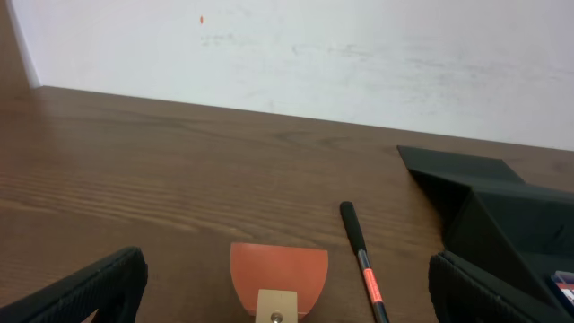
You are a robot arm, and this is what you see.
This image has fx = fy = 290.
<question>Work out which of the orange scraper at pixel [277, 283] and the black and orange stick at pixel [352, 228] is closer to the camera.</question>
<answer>orange scraper</answer>
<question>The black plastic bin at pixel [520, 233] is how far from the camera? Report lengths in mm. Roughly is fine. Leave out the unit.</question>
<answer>321</answer>
